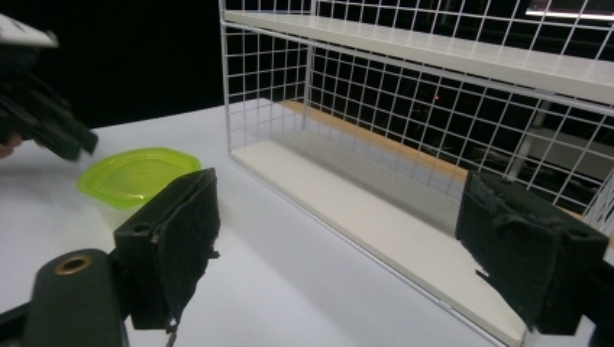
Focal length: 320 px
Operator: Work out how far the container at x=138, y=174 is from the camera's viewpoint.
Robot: ~30.3 centimeters
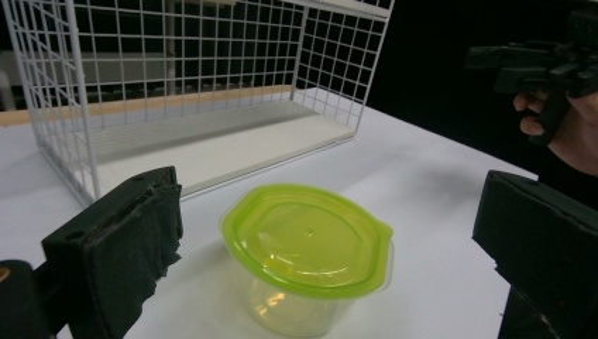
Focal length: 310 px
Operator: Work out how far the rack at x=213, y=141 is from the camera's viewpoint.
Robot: ~38.3 centimeters
